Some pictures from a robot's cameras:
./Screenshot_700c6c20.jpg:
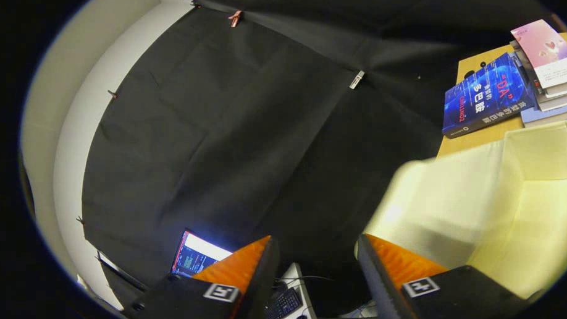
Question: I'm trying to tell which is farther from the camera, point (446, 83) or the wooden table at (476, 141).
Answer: Point (446, 83)

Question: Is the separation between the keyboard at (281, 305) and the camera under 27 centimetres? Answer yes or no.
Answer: No

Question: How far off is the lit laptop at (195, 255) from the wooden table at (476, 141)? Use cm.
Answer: 100.0 centimetres

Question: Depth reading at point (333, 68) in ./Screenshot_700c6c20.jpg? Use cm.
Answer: 85.5 centimetres

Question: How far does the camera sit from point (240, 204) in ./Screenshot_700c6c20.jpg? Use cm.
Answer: 80.4 centimetres

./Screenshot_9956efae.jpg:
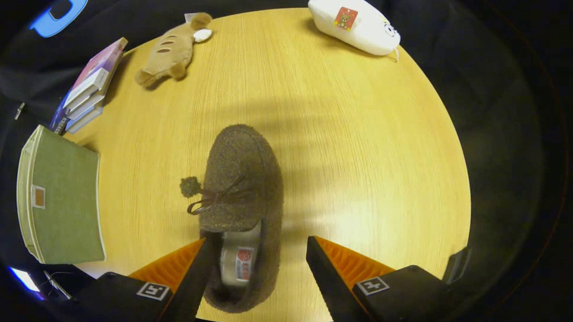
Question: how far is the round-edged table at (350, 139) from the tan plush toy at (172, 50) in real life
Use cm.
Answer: 37.8 centimetres

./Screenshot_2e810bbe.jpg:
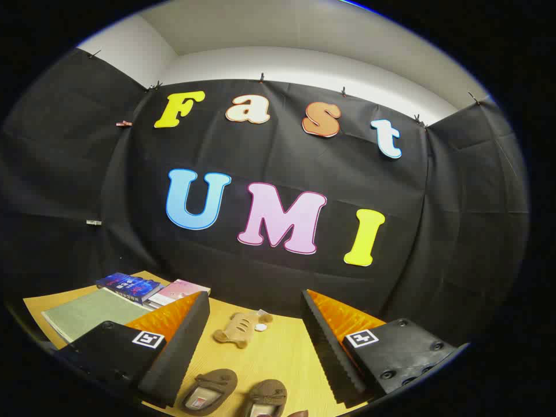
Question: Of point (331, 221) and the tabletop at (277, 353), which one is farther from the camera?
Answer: Point (331, 221)

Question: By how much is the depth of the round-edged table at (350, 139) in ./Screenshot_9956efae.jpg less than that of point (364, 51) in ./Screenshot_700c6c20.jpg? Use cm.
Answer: 48.0 centimetres

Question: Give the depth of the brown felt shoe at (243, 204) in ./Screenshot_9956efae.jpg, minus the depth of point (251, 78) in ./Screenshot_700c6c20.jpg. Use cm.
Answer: -68.9 centimetres

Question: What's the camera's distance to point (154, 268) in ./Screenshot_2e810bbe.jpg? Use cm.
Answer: 89.8 centimetres

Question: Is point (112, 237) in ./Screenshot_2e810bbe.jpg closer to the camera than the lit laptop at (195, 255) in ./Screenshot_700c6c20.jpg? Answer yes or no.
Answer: No

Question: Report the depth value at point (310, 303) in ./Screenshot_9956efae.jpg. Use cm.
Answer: 19.5 centimetres

